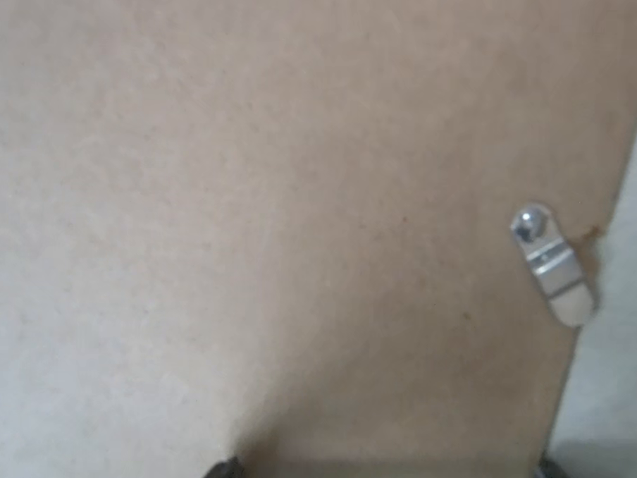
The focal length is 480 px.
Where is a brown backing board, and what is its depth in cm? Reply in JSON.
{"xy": [159, 84], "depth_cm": 8.6}
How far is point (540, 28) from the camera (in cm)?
8.0
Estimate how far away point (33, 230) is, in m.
0.092
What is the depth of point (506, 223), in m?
0.086
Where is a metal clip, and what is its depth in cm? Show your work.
Location: (549, 254)
Edge pixels: (524, 207), (584, 322)
Size in pixels = √((584 − 524)² + (322 − 207)²) = 130 px
Actual size ≈ 2.3 cm
Distance from the camera = focal length × actual size ÷ size in pixels = 480 × 2.3 ÷ 130 = 8.5 cm
